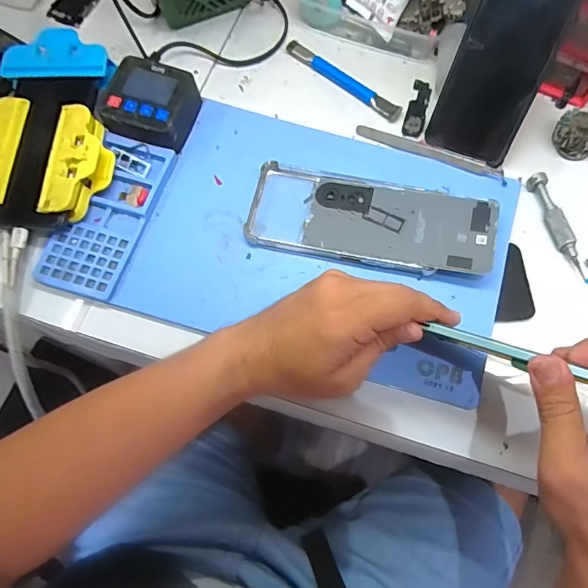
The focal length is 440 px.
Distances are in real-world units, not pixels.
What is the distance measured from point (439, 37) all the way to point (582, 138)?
175mm

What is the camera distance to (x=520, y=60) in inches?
14.86

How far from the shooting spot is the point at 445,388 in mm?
334

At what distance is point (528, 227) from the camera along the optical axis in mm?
393

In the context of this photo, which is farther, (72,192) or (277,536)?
(277,536)

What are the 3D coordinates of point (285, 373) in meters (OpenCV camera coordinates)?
(-0.005, 0.053, 0.285)

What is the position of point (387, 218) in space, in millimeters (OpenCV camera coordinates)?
(83, -64, 385)

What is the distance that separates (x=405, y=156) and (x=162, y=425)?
31.9 cm

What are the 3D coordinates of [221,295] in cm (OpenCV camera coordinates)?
(-6.0, 0.3, 38.1)

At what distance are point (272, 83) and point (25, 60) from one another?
8.75 inches

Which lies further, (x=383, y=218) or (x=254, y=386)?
(x=383, y=218)

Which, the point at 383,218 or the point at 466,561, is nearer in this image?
the point at 383,218

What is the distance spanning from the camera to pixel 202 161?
1.410 feet

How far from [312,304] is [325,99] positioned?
27.4 centimetres

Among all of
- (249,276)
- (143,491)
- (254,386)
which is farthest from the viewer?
(143,491)

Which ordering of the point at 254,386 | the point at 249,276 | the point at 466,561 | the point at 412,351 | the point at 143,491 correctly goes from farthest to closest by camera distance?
the point at 143,491, the point at 466,561, the point at 249,276, the point at 412,351, the point at 254,386

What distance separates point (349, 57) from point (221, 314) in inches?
11.97

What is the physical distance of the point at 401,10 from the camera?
45.0 cm

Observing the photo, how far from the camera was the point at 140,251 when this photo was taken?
0.397 m

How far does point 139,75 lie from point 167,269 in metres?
0.181

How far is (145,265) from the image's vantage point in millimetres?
392

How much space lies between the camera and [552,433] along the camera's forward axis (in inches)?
8.71

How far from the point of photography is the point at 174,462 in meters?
0.521
